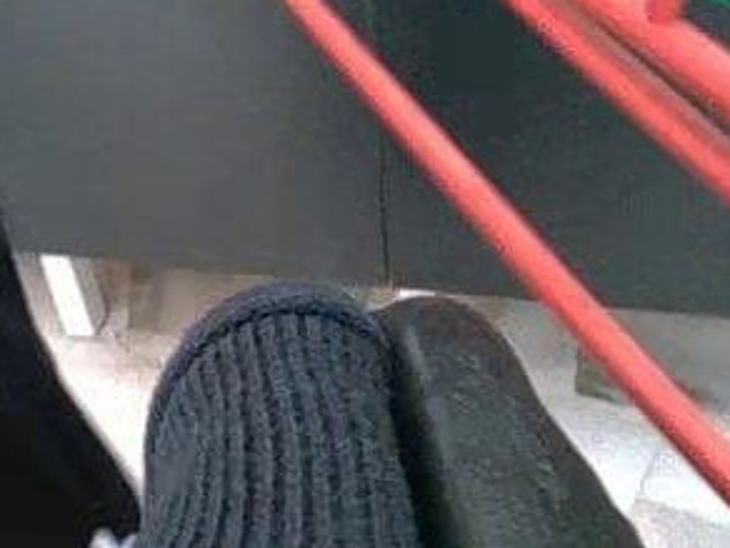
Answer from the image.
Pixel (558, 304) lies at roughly 18.6 centimeters from the camera.
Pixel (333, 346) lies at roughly 7.9 centimeters from the camera.
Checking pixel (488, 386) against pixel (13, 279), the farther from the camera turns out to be pixel (13, 279).
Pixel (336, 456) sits 6.9 centimeters from the camera.
